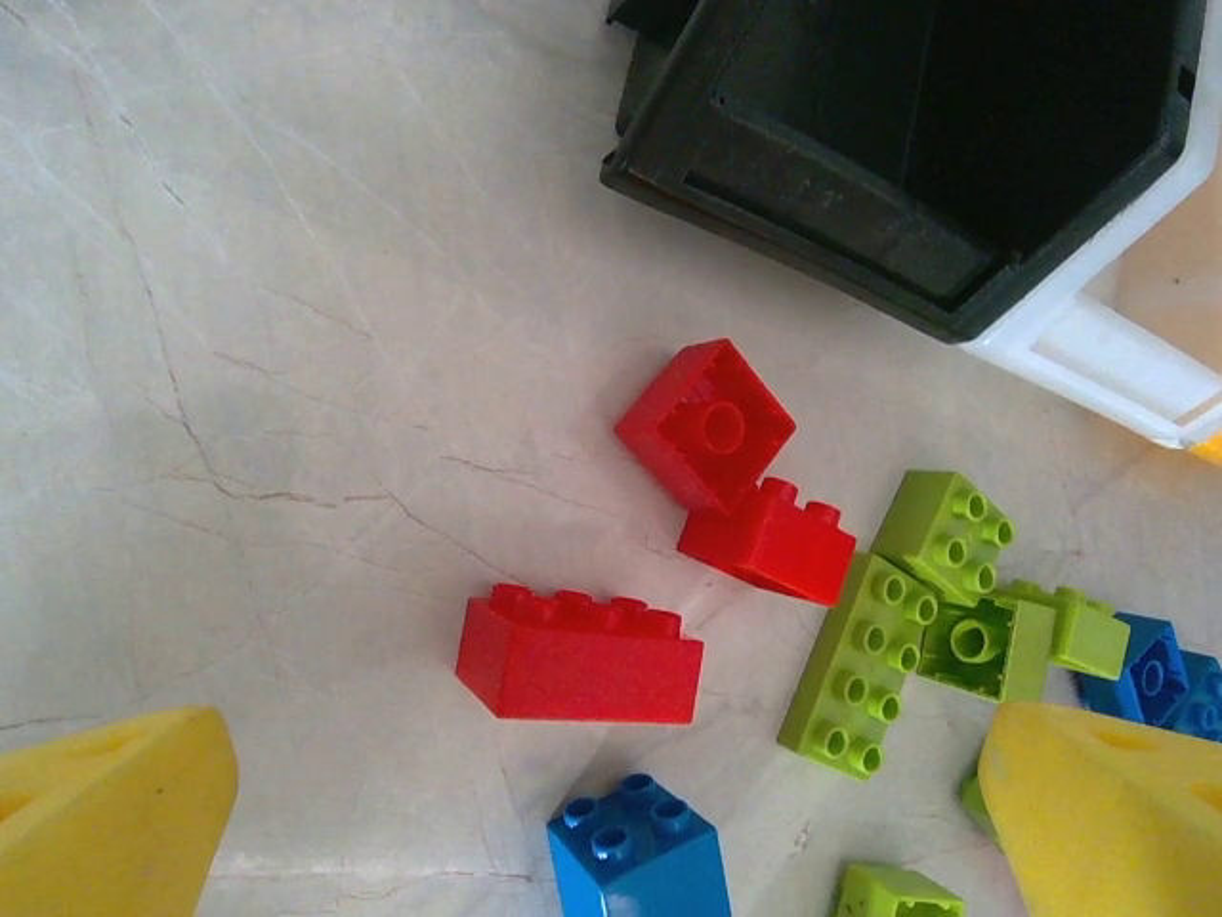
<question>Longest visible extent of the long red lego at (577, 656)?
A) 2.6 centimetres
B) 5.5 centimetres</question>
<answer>B</answer>
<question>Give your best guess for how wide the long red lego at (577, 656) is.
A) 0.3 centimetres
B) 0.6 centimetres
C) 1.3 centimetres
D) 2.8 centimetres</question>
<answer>D</answer>
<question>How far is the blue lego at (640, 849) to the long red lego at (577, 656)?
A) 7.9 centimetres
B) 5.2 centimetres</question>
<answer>B</answer>
